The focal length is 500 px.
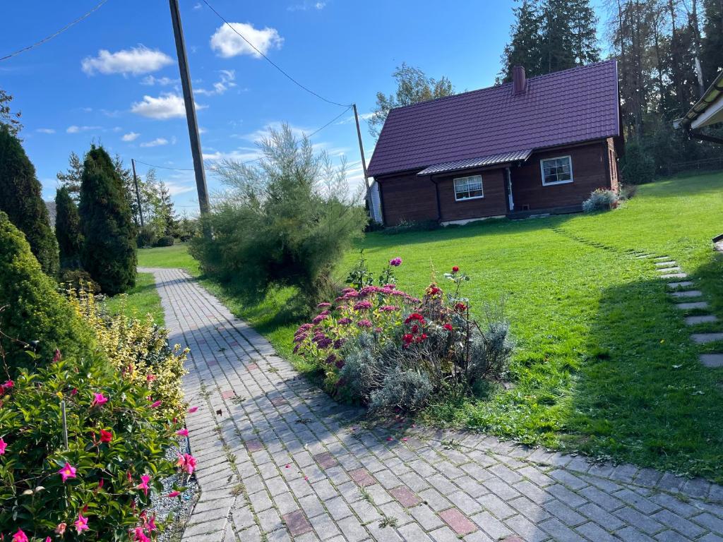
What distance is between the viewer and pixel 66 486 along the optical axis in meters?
2.12

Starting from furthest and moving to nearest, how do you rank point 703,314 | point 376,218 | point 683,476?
point 376,218, point 703,314, point 683,476

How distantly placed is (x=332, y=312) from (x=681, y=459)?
521 centimetres

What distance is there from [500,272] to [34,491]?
888 cm

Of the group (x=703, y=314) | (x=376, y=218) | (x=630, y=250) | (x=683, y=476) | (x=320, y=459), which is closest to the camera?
(x=683, y=476)

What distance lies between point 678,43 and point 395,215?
1258 inches

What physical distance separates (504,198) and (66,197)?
55.6 feet

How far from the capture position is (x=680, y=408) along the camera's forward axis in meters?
3.60

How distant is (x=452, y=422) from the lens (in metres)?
4.03

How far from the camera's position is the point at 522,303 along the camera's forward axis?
725 centimetres

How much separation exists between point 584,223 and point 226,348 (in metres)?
12.8

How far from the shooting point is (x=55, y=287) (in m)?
4.07

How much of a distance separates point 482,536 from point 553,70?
49.6 meters

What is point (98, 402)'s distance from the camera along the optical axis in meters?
2.47

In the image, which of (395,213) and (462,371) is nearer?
(462,371)

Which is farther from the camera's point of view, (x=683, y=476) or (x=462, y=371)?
(x=462, y=371)

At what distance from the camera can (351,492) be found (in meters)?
3.22

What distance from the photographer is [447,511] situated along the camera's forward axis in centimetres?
289

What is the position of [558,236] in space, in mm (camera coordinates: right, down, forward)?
(5517, -961, 14031)

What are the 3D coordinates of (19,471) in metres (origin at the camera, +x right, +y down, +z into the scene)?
(-1.53, 0.90, 2.24)

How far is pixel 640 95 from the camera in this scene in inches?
1607

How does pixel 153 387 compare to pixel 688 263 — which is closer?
pixel 153 387

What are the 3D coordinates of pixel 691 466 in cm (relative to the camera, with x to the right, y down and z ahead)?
(194, 115, 294)
